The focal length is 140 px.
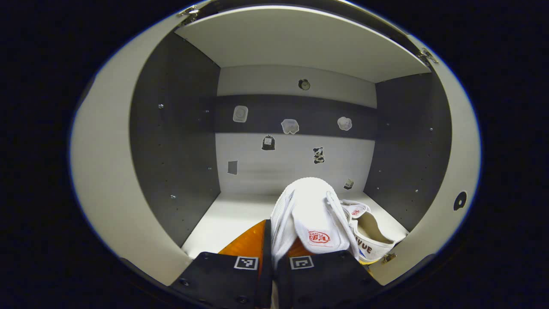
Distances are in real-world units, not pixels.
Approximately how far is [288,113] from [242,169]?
238mm

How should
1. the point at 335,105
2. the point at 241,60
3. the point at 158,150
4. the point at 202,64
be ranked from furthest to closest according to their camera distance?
the point at 335,105
the point at 241,60
the point at 202,64
the point at 158,150

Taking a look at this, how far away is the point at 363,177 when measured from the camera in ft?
1.465

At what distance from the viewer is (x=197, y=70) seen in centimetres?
20.3

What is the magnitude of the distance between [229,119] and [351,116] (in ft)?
1.280

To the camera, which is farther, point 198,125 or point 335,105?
point 335,105

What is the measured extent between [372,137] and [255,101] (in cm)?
42.7

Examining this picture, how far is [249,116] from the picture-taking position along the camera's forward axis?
1.237ft

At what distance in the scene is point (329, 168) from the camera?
1.419 ft

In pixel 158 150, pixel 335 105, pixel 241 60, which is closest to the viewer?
pixel 158 150

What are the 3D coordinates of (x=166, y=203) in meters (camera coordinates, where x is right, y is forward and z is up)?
(-0.166, 0.152, -0.082)

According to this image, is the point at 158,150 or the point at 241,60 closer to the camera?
the point at 158,150

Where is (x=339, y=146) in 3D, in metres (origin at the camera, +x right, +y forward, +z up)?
(0.215, 0.408, 0.037)

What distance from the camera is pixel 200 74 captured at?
217 millimetres

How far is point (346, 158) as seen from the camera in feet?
1.387

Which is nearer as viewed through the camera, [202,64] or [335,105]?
[202,64]

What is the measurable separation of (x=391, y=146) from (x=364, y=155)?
0.404 ft

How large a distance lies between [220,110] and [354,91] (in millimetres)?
458

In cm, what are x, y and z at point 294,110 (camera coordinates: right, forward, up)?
(6.3, 38.2, 15.5)

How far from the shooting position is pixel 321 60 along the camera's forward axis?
29.7cm

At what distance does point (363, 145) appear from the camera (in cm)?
41.1

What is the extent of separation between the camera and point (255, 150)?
403 millimetres

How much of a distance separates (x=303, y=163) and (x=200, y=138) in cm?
30.7
